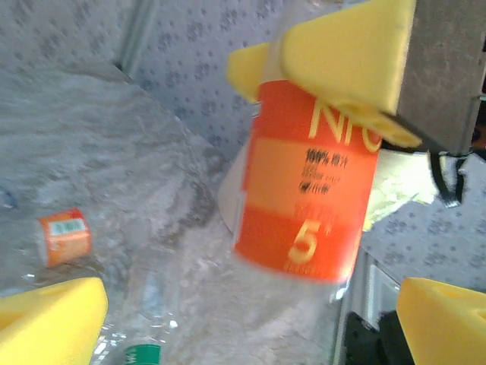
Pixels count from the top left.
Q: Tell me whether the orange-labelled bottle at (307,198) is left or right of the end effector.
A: Right
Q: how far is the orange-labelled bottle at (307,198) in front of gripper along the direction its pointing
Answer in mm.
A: ~32 millimetres
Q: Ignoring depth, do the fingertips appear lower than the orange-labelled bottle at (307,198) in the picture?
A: Yes
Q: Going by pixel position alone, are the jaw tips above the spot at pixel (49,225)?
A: No
